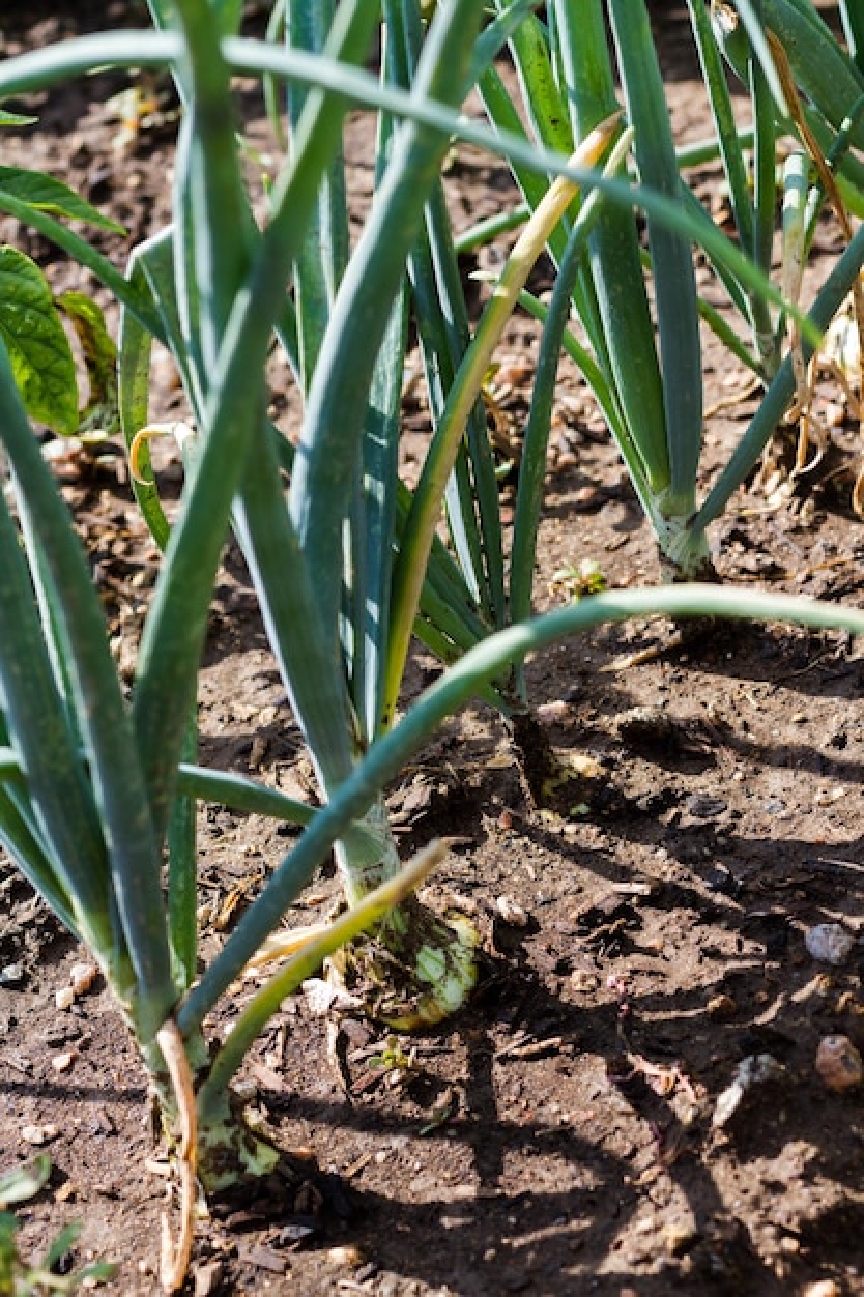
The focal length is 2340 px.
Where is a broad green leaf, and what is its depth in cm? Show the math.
Location: (94, 363)
Endpoints: (81, 293), (108, 436)
Span in the image = sqrt((108 - 81)^2 + (436 - 293)^2) = 146 px
True span: about 6.9 cm
Depth = focal length * true span / span in the image = 2340 * 6.9 / 146 = 110.6 cm
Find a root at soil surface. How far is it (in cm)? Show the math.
Location: (411, 968)
Endpoints: (349, 991), (477, 941)
Span in the image = sqrt((477 - 349)^2 + (991 - 941)^2) = 137 px
True span: about 5.1 cm
Depth = focal length * true span / span in the image = 2340 * 5.1 / 137 = 87.1 cm
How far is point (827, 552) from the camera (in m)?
1.03
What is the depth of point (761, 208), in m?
0.95
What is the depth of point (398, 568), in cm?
83.2
